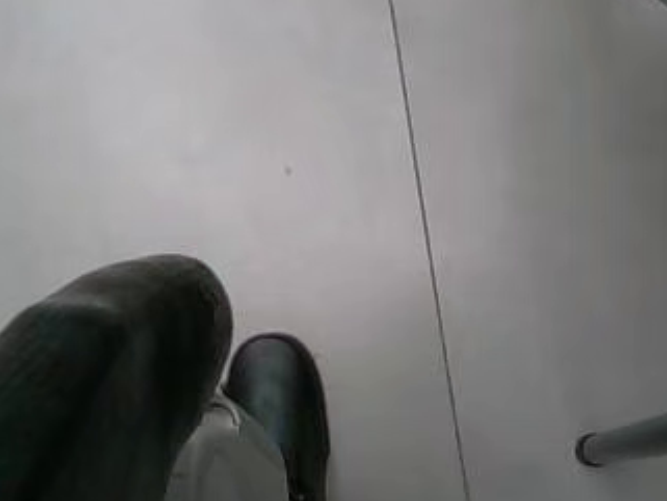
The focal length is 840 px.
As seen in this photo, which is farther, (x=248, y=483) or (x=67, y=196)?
(x=67, y=196)

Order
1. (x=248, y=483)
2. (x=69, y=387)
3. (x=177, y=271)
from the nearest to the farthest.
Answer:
1. (x=69, y=387)
2. (x=177, y=271)
3. (x=248, y=483)

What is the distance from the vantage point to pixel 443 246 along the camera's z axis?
0.637 meters

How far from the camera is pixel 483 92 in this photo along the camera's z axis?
637mm

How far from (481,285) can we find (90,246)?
296 mm

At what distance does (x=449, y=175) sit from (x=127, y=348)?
574 mm

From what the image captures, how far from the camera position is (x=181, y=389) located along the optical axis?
0.306ft

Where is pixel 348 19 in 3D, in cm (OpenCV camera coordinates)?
(1.2, -17.7, 64.7)

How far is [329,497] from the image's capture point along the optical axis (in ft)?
2.108

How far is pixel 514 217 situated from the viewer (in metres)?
0.633

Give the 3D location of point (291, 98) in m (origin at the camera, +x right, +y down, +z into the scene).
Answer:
(-0.030, -0.116, 0.649)

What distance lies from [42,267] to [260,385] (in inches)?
7.48

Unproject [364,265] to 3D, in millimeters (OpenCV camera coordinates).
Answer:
(25, 11, 642)

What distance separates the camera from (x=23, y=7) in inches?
26.20

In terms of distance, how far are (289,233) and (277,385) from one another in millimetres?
114

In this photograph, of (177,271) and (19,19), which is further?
(19,19)

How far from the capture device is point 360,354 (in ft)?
2.104

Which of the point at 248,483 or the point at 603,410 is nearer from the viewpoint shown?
the point at 248,483

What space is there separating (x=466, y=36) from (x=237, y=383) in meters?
0.313

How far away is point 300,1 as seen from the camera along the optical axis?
650 millimetres

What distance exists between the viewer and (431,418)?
0.636 metres

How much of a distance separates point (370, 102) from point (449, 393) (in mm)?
229

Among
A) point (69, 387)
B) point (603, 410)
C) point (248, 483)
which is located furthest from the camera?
point (603, 410)
